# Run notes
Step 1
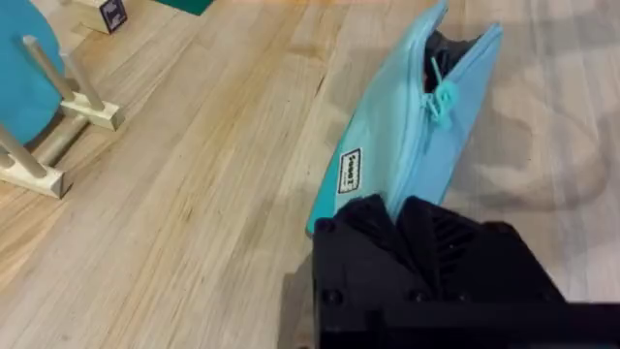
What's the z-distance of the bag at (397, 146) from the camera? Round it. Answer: 8 inches.
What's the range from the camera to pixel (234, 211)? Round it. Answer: 10 inches.
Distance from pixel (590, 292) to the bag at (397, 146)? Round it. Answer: 8 inches.
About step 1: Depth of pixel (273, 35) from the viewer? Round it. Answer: 15 inches.
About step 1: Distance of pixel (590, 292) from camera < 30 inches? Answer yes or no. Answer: Yes.
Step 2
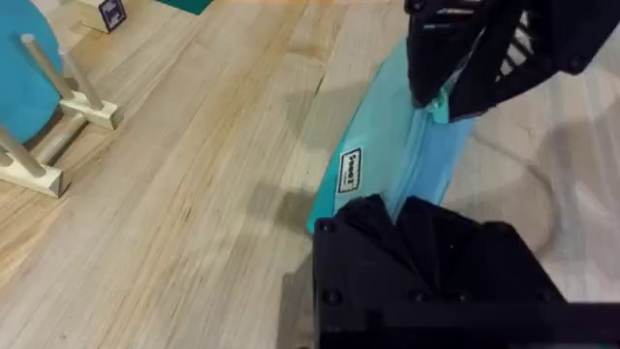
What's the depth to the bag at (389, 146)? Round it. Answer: 8 inches.
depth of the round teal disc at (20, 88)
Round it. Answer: 10 inches.
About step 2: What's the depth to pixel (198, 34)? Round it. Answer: 14 inches.
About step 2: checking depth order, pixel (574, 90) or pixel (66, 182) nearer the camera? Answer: Pixel (66, 182).
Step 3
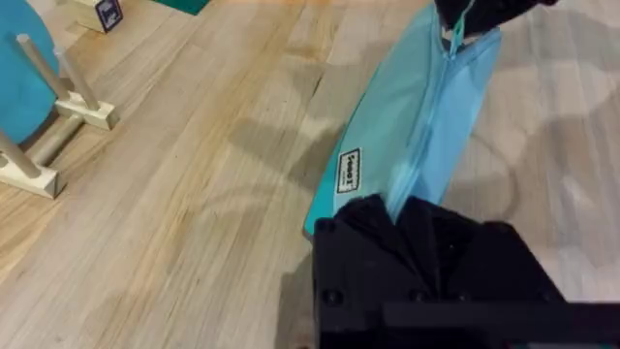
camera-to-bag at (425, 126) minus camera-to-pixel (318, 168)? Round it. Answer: -3 inches.
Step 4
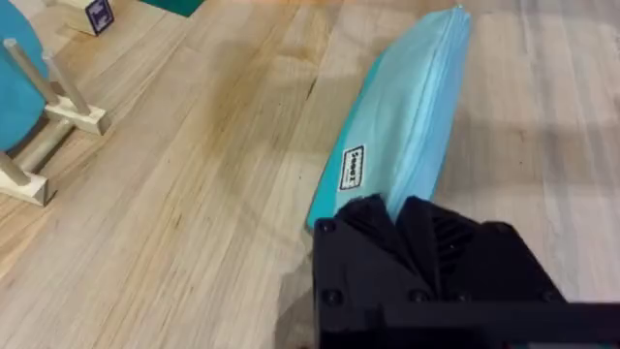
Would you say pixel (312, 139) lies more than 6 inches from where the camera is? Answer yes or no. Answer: Yes.
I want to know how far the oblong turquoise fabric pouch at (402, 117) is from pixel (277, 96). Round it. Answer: 6 inches.
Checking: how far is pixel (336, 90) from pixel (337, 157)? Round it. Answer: 5 inches.
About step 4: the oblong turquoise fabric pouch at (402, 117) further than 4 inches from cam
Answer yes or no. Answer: Yes.
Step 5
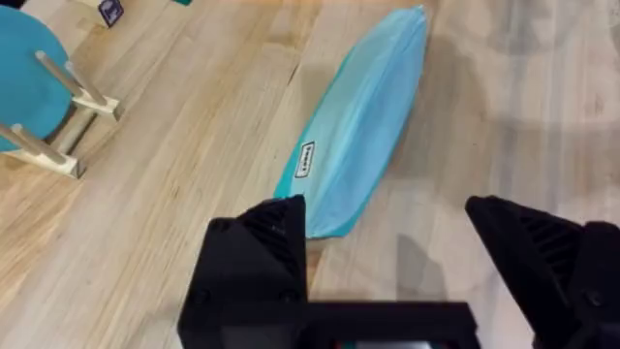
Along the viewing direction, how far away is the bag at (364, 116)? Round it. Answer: 10 inches.
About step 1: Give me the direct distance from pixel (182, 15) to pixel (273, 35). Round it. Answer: 4 inches.
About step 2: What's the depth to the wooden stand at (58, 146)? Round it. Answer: 10 inches.
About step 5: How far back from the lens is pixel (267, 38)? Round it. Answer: 16 inches.
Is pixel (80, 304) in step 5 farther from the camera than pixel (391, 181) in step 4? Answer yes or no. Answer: Yes.
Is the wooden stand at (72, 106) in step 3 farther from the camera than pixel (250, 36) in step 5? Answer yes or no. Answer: No.
